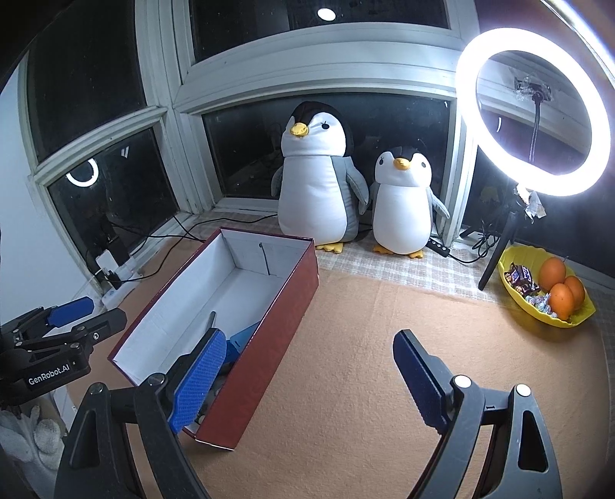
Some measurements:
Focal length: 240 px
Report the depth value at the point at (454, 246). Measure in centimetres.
roughly 46.5 centimetres
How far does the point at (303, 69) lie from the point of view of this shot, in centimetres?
roughly 32.9 centimetres
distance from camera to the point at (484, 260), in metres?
roughly 0.420 metres
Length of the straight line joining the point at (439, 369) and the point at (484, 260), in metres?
roughly 0.486 metres
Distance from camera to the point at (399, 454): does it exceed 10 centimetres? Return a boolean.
true
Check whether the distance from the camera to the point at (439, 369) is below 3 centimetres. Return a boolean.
false
